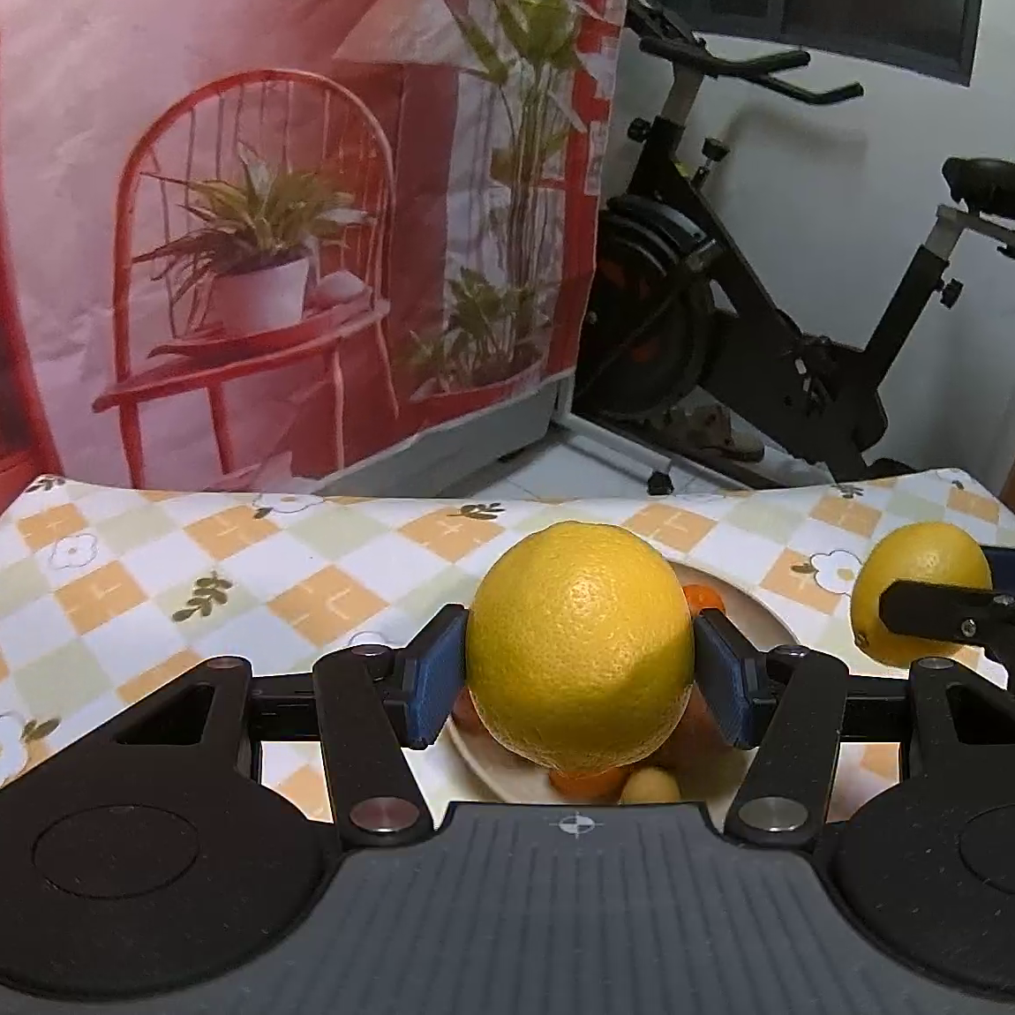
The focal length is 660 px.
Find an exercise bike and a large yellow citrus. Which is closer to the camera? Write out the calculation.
Exercise bike: pixel (657, 335), depth ≈ 136.6 cm
Large yellow citrus: pixel (579, 646), depth ≈ 12.6 cm
Depths: 12.6 < 136.6
Closer: large yellow citrus
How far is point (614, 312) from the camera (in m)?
1.392
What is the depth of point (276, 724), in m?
0.091
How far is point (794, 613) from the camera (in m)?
0.407
